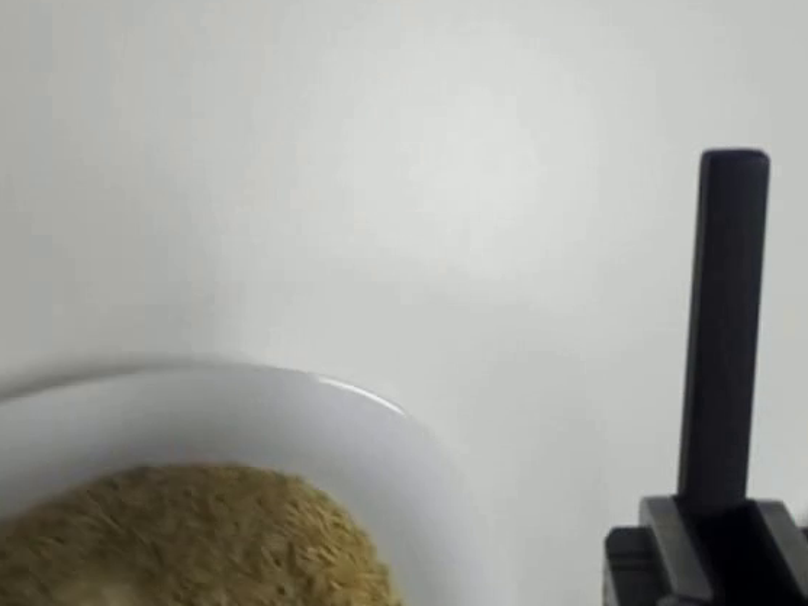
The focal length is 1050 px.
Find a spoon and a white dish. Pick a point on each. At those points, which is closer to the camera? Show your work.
Spoon: at (726, 325), depth ≈ 16.0 cm
White dish: at (264, 412), depth ≈ 32.3 cm
Comparison: 16.0 < 32.3
Closer to the camera: spoon
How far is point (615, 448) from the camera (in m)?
0.383
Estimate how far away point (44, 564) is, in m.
0.303
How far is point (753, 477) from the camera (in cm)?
41.2
